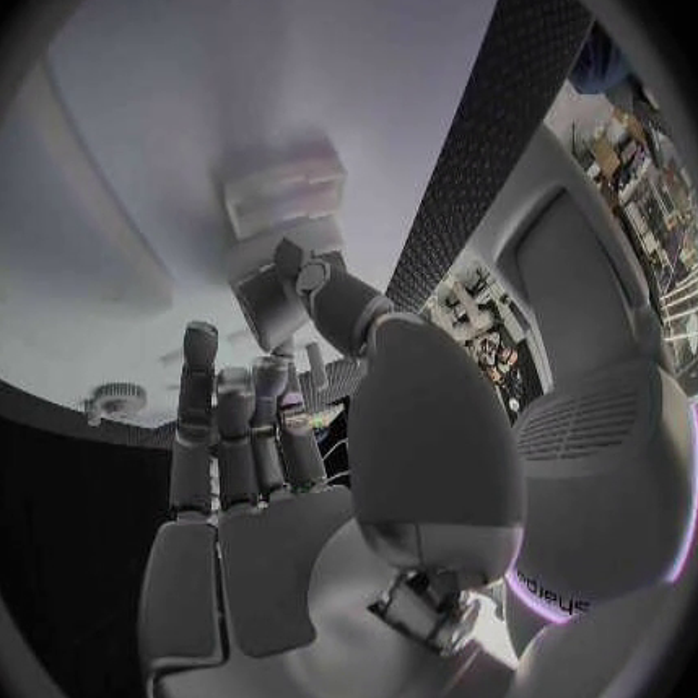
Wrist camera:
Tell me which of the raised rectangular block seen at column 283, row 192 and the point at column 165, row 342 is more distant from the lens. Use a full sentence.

Between the raised rectangular block seen at column 283, row 192 and the point at column 165, row 342, the more distant from the lens is the point at column 165, row 342.

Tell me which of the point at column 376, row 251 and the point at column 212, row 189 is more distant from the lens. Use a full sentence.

Between the point at column 376, row 251 and the point at column 212, row 189, the more distant from the lens is the point at column 376, row 251.

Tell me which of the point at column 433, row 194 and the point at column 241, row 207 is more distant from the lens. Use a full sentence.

Between the point at column 433, row 194 and the point at column 241, row 207, the more distant from the lens is the point at column 433, row 194.

